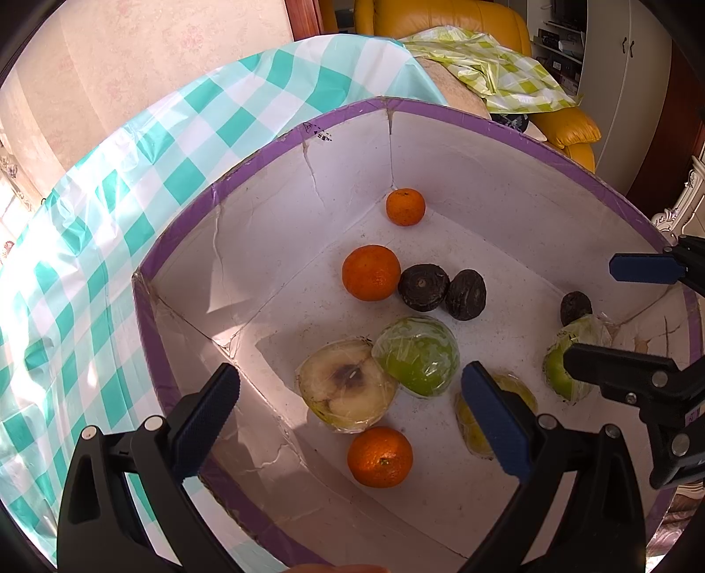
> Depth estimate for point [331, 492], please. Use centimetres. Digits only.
12.8
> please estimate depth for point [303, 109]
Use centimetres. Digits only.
27.7
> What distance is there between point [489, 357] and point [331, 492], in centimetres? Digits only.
14.9
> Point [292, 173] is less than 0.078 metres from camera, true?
nope
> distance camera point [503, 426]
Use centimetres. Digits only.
7.0
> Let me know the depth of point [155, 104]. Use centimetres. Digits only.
28.0
